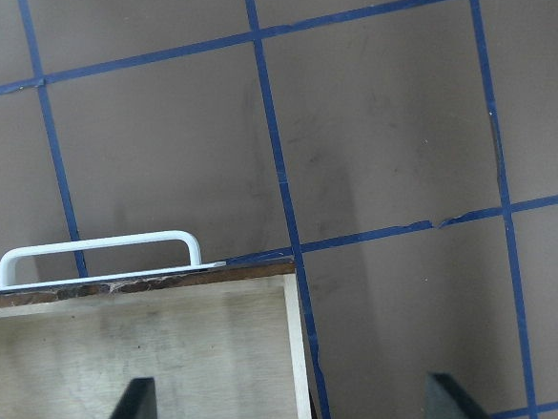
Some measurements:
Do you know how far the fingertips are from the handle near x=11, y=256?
29.9 centimeters.
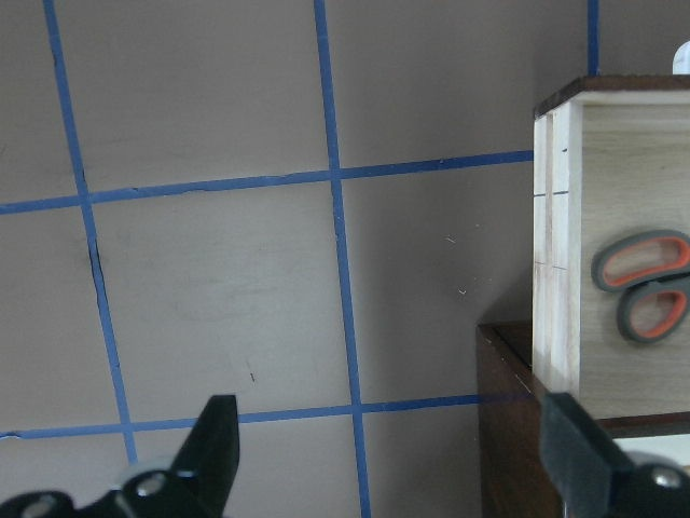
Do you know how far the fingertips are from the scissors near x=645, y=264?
27.9 centimeters.
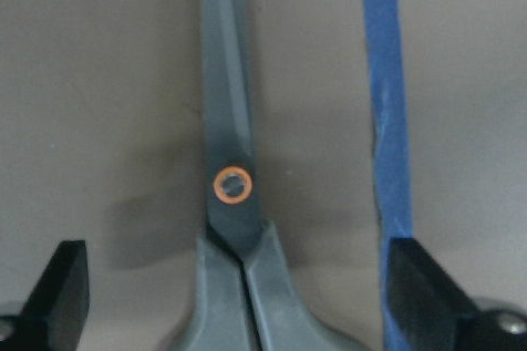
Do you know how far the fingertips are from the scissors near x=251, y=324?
1.1 centimeters.
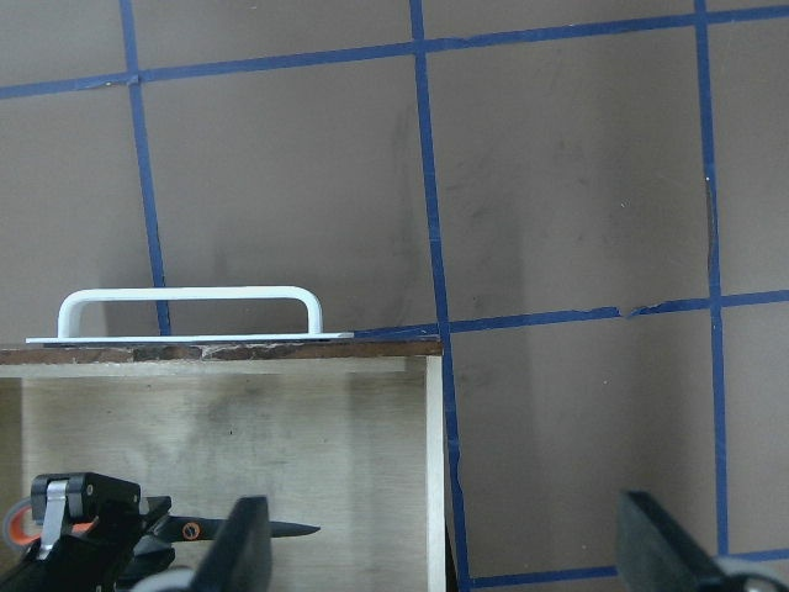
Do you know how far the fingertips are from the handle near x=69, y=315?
30.9 centimeters.
